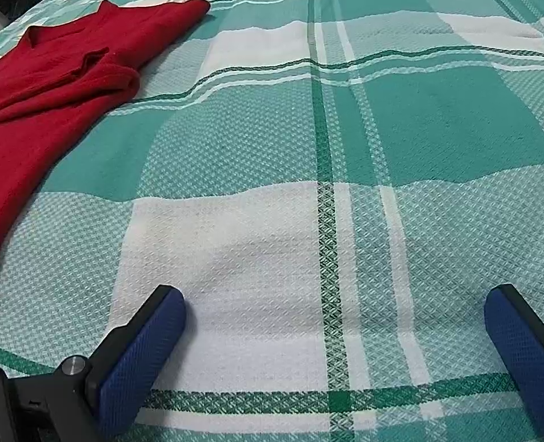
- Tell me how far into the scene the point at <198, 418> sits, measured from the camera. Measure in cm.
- 7 cm
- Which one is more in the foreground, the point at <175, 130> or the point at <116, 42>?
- the point at <175, 130>
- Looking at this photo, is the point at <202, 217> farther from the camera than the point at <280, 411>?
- yes
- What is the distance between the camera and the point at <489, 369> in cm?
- 7 cm
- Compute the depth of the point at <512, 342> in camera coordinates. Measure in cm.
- 7 cm
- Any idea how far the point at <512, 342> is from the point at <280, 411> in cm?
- 6 cm
